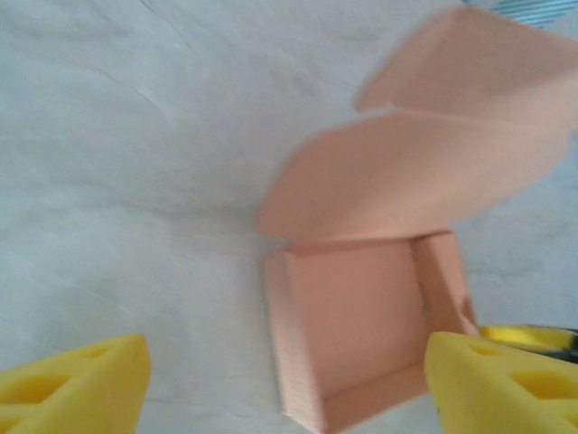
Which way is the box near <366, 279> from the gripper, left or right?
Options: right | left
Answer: right
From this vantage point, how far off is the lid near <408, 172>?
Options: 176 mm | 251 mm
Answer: 176 mm
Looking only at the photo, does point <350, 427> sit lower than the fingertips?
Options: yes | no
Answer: yes
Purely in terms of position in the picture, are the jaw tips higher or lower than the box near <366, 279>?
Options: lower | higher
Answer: lower
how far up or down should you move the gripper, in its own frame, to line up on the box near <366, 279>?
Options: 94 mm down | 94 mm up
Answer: 94 mm down
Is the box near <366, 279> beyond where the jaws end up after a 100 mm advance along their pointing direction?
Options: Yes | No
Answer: Yes
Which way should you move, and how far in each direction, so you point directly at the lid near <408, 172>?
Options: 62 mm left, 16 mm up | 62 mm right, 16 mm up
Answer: 62 mm right, 16 mm up
